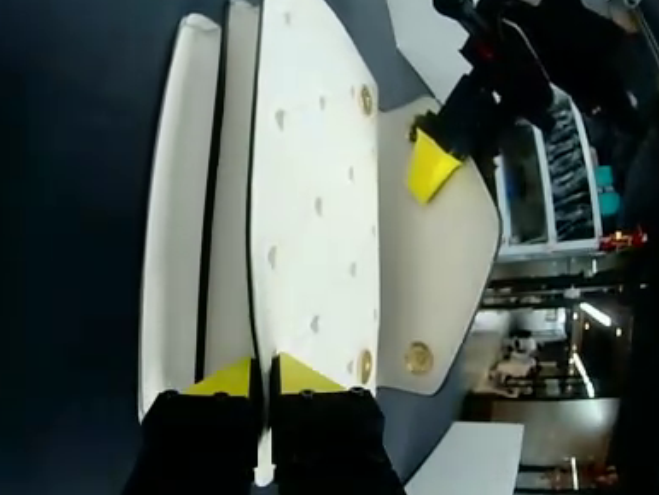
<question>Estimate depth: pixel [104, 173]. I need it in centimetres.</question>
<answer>11.5 centimetres</answer>
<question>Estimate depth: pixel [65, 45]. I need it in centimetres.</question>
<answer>9.6 centimetres</answer>
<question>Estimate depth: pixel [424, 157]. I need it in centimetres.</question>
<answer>21.1 centimetres</answer>
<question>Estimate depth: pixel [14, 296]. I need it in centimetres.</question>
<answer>8.4 centimetres</answer>
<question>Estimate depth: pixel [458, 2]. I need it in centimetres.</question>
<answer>13.2 centimetres</answer>
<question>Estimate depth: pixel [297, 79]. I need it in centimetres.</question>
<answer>12.7 centimetres</answer>
